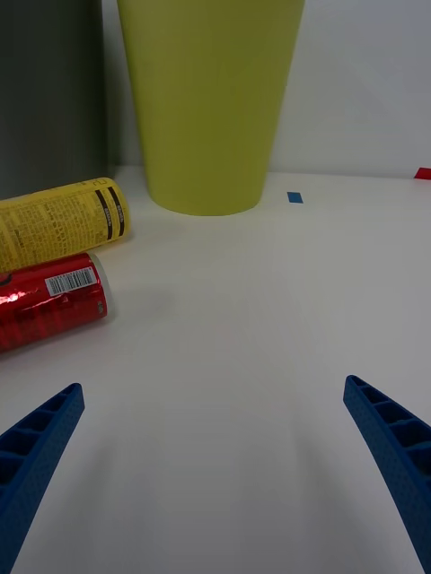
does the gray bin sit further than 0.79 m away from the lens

no

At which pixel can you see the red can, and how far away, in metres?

(47, 302), 0.23 m

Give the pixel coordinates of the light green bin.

(211, 100)

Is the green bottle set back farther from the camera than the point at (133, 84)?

I can't answer that: there isn't a green bottle in the photo.

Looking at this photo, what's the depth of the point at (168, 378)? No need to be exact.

roughly 0.24 m

